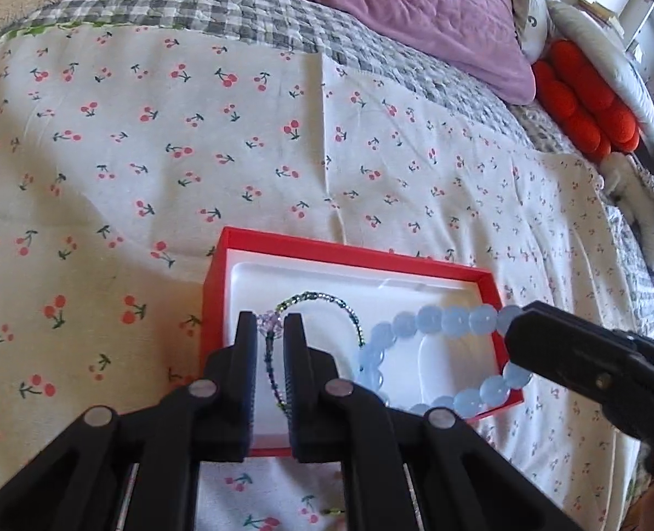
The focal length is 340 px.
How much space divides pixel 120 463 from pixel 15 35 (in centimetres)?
34.3

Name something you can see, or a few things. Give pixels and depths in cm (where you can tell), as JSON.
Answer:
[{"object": "thin green beaded bracelet", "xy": [311, 296]}, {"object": "red box", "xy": [340, 263], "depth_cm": 16.9}, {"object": "pale blue bead bracelet", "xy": [433, 322]}, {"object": "cherry-print sheet", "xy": [74, 158], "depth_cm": 14.5}]

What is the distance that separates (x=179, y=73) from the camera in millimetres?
206

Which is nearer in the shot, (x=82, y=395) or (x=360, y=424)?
(x=360, y=424)

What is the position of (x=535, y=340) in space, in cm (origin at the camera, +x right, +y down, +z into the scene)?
(6.8, 2.5, 9.2)

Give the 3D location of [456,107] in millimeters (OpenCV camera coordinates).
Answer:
(172, -193, 373)

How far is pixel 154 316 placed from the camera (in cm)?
14.3

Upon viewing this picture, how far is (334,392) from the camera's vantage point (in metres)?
0.079

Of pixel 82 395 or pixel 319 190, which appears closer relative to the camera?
pixel 82 395

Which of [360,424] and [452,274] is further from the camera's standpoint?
[452,274]

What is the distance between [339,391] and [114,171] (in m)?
0.172

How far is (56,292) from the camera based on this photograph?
0.422ft

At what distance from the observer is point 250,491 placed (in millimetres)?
135

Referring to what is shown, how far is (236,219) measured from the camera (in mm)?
192

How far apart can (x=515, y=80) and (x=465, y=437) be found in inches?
29.43

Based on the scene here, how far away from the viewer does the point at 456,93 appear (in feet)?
1.284

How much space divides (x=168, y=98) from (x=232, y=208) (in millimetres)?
105

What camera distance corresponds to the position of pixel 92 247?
138mm
